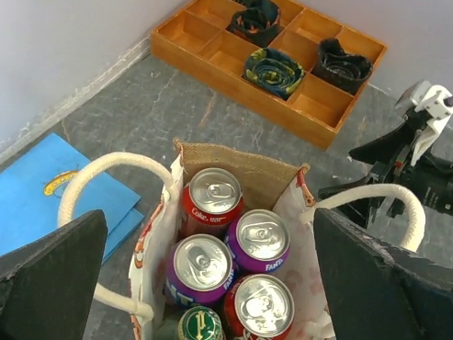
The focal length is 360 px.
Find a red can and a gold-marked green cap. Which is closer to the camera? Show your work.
Red can: at (212, 196), depth: about 36.9 cm
Gold-marked green cap: at (200, 325), depth: about 23.3 cm
Depths: 23.3 < 36.9
Closer: gold-marked green cap
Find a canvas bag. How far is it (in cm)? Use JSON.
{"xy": [274, 185], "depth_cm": 38.2}
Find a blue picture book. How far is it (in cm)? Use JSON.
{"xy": [10, 214], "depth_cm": 43.8}
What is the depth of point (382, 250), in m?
0.096
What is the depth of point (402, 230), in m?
0.507
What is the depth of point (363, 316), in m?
0.099
